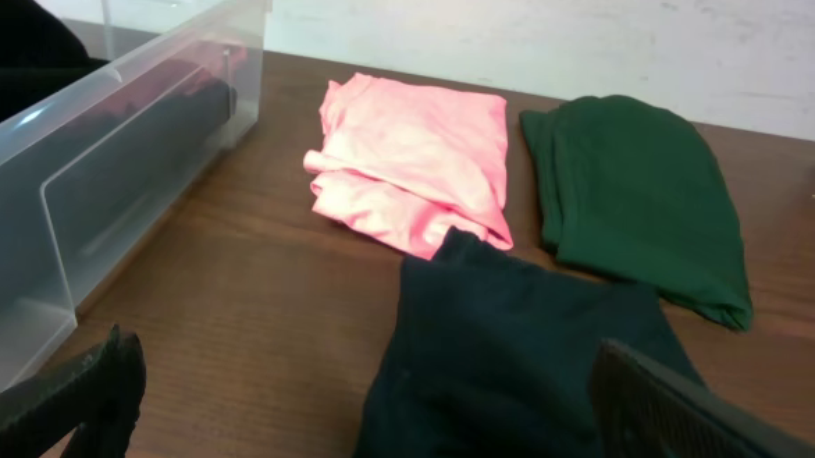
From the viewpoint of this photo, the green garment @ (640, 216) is three hundred thirty-nine millimetres away.
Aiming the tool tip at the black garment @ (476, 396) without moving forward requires fifty-four millimetres to the right and one hundred six millimetres down.
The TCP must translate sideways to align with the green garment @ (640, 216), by two hundred six millimetres to the right.
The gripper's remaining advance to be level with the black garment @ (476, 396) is ninety-two millimetres.
